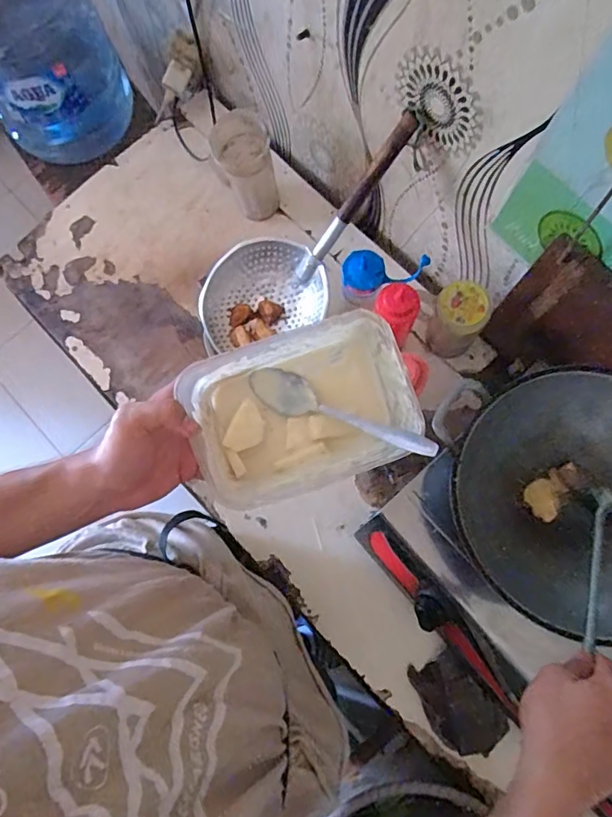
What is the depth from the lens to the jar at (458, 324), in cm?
77.9
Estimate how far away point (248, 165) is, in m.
0.799
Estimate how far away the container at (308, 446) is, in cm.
41.9
